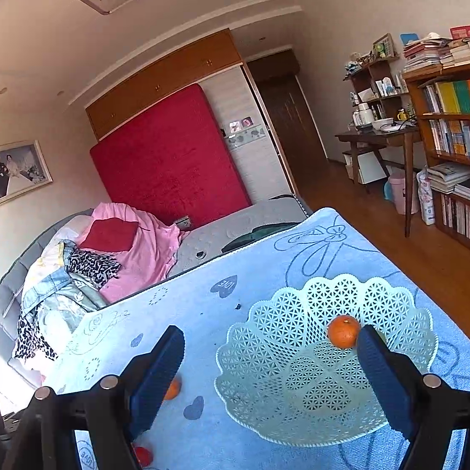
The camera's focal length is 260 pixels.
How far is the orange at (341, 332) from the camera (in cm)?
28.3
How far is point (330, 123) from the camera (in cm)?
394.0
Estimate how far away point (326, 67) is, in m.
2.858
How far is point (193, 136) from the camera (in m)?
2.791
